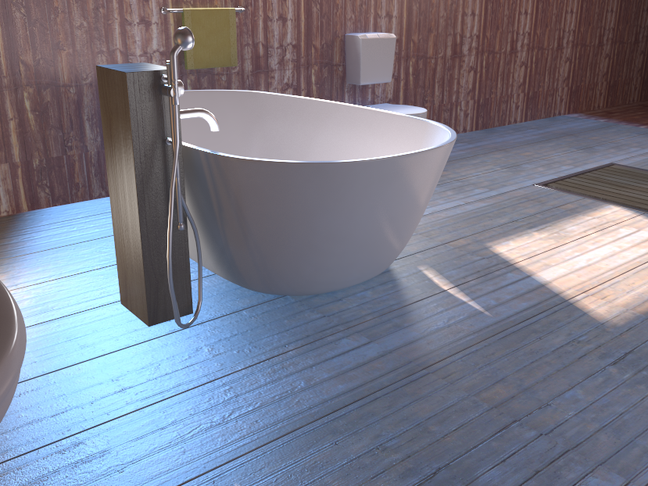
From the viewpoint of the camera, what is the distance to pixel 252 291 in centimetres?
298

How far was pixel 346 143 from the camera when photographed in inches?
142

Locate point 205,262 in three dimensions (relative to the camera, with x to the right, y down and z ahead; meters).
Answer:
(-0.52, 0.08, 3.05)

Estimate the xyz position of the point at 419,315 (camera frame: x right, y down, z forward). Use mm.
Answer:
(381, 288, 2764)

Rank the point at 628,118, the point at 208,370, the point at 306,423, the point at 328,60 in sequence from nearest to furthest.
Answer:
the point at 306,423 → the point at 208,370 → the point at 328,60 → the point at 628,118

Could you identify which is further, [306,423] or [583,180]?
[583,180]

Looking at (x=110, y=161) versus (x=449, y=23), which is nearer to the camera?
(x=110, y=161)

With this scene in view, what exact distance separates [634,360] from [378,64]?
3303mm

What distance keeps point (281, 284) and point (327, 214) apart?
1.38ft

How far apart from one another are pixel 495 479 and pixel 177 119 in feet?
5.04

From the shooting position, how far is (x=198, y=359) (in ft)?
7.98

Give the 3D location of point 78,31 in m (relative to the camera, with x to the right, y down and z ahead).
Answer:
(-1.39, -1.19, 3.92)

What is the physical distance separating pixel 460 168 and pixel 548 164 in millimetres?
699

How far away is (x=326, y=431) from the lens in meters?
2.04

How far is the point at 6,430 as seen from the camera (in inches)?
80.4

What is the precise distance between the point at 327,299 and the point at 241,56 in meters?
2.33

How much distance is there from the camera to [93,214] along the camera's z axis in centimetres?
396

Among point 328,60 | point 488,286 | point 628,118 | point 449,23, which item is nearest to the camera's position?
point 488,286

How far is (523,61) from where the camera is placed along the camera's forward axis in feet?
21.3

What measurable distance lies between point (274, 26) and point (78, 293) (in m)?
2.53

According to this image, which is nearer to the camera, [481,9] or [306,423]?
[306,423]

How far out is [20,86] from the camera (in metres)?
3.81

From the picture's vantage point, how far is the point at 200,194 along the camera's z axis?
274cm
